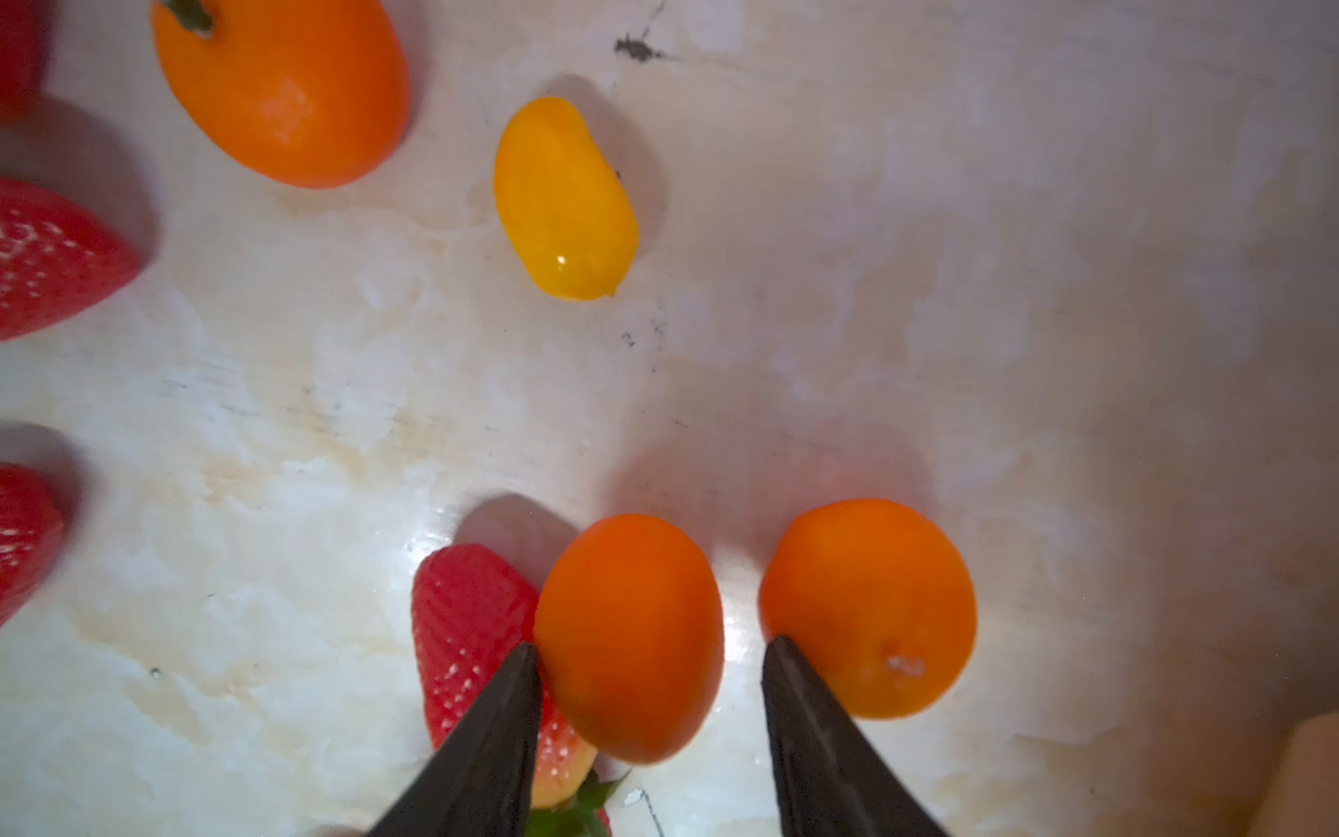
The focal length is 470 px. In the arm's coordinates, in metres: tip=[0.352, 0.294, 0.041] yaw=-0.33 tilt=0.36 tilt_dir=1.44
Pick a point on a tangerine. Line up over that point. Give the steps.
Tangerine: pixel (629, 637)
Going straight down, the gripper lands at: (656, 672)
Gap right in the image: about -0.004 m
Gap up in the image: about 0.011 m
Image right, in the arm's axes = (cos(yaw), sin(yaw)) = (cos(-0.33), sin(-0.33)) = (0.946, -0.324)
Image up, in the arm's axes = (-sin(yaw), cos(yaw)) = (0.324, 0.946)
Move = gap right * image right + gap up * image up = -0.004 * (0.946, -0.324) + 0.011 * (0.324, 0.946) = (0.000, 0.012) m
Target = tip + move = (0.352, 0.294) + (0.000, 0.012) = (0.352, 0.306) m
Distance to move = sqrt(0.000^2 + 0.012^2) = 0.012 m
Lined up before moving (within 0.02 m)? 0.012 < 0.02, so yes
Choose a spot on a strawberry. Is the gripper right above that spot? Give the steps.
Strawberry: pixel (472, 637)
Going straight down, the gripper lands at: (656, 672)
Gap right in the image: about -0.040 m
Gap up in the image: about 0.001 m
Image right, in the arm's axes = (cos(yaw), sin(yaw)) = (cos(-0.33), sin(-0.33)) = (0.946, -0.324)
Image up, in the arm's axes = (-sin(yaw), cos(yaw)) = (0.324, 0.946)
Move = gap right * image right + gap up * image up = -0.040 * (0.946, -0.324) + 0.001 * (0.324, 0.946) = (-0.038, 0.014) m
Target = tip + move = (0.352, 0.294) + (-0.038, 0.014) = (0.314, 0.308) m
Distance to move = sqrt((-0.038)^2 + 0.014^2) = 0.040 m
Lined up (within 0.02 m)? 0.040 >= 0.02, so no
